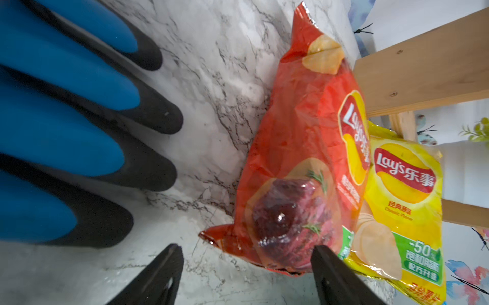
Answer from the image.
Q1. depth from camera for the yellow bag at column 404, row 190
Answer in a sentence.
A1. The yellow bag at column 404, row 190 has a depth from the camera of 19.4 centimetres.

Q2. I need to line up with the yellow bag at column 404, row 190. How far sideways? Answer in a sentence.
A2. The horizontal offset in the image from the tool tip to the yellow bag at column 404, row 190 is 18.0 centimetres to the right.

